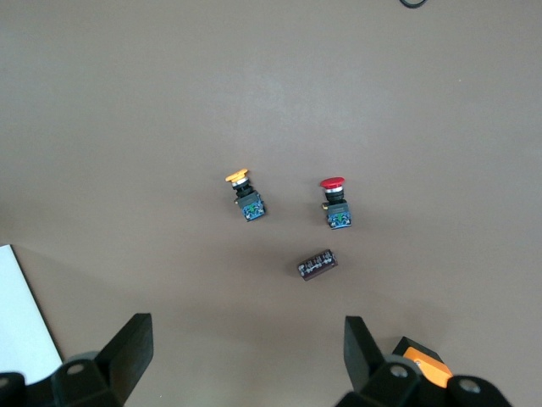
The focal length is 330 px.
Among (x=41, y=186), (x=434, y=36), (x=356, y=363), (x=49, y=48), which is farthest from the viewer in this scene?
(x=41, y=186)

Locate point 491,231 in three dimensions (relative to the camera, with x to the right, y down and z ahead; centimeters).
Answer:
(35.9, 4.4, 53.3)

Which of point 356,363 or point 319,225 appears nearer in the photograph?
point 356,363

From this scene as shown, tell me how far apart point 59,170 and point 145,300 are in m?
0.274

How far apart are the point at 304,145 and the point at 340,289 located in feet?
0.833

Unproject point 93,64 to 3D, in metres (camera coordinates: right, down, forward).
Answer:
(-0.295, -0.231, 0.533)

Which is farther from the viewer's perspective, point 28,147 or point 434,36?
point 28,147

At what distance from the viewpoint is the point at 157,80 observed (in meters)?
0.530

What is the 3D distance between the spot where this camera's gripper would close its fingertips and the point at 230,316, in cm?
45.3

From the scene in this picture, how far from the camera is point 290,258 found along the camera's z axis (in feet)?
1.850

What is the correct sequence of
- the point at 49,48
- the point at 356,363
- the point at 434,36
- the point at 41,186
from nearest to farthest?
the point at 356,363 < the point at 434,36 < the point at 49,48 < the point at 41,186

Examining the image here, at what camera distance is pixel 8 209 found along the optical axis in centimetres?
58.5

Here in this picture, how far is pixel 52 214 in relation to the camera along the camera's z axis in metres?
0.581

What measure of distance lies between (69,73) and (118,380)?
1.900 feet

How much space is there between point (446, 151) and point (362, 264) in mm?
228

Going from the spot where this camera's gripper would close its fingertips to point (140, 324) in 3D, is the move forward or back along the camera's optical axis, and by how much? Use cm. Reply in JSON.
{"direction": "back", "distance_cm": 2.7}

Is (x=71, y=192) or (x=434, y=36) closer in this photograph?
(x=434, y=36)

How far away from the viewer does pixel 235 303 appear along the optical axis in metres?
0.584

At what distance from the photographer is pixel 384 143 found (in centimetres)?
52.3

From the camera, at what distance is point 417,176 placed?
0.527 metres

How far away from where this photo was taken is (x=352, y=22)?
0.497m

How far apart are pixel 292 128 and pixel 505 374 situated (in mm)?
566

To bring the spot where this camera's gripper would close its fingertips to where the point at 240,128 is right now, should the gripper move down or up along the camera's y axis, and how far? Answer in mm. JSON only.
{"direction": "up", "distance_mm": 184}

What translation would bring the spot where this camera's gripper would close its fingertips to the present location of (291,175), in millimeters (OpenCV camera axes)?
(42, -109, 377)

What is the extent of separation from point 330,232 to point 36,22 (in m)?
0.591

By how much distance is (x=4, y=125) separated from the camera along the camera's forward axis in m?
0.560

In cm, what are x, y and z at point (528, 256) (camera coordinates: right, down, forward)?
(42.1, 8.5, 53.6)
